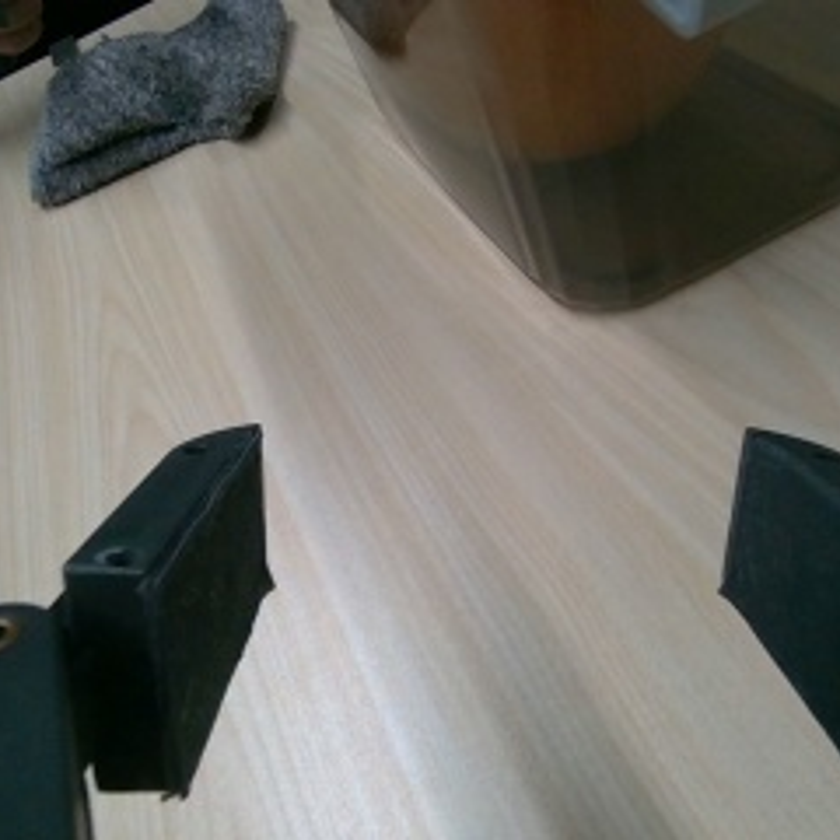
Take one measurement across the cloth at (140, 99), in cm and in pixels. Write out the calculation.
Real size ≈ 13.0 cm
Edges: (41, 133), (280, 53)
Size in the image = √((280 - 41)² + (133 - 53)²) = 252 px
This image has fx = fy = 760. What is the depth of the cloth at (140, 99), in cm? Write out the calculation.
Depth = focal length × real size / size in the image = 760 × 13.0 / 252 = 39.2 cm
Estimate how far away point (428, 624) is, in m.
0.186
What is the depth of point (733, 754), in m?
0.149
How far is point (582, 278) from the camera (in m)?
0.222
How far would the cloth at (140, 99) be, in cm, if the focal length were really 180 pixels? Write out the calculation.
Depth = focal length × real size / size in the image = 180 × 13.0 / 252 = 9.3 cm
